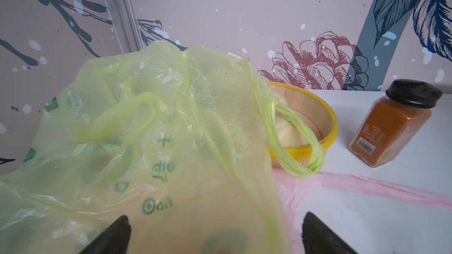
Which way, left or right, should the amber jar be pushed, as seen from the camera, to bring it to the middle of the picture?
Left

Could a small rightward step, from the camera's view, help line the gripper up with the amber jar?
Yes

